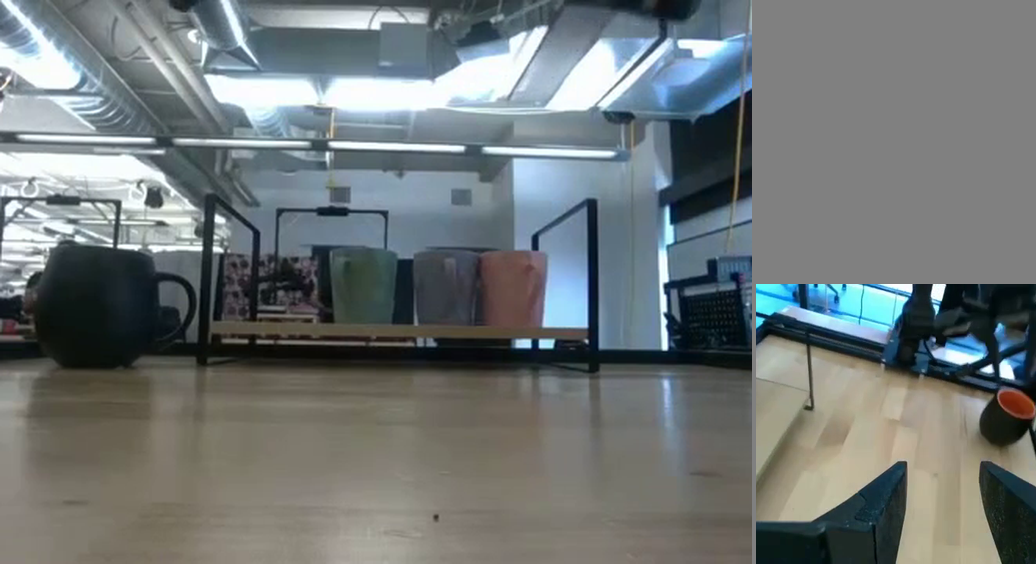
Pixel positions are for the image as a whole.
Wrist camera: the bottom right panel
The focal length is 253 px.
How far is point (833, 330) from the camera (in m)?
0.714
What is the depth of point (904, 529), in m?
0.407
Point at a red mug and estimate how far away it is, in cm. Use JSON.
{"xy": [1008, 416], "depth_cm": 50.9}
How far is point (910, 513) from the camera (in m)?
0.427
